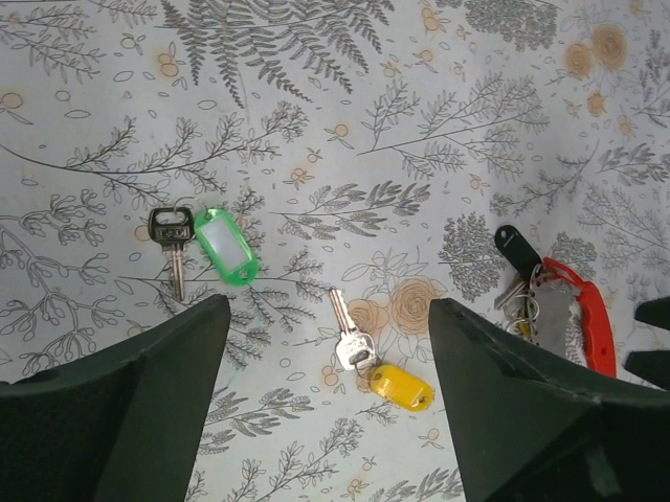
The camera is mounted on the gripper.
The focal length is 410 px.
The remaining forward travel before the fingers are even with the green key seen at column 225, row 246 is 72 millimetres.
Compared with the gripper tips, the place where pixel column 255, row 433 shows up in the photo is lower.
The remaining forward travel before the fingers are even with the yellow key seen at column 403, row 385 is 24 millimetres.
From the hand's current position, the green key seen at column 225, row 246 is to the left.
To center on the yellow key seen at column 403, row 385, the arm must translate right.
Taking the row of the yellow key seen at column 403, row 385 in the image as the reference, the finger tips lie above it.
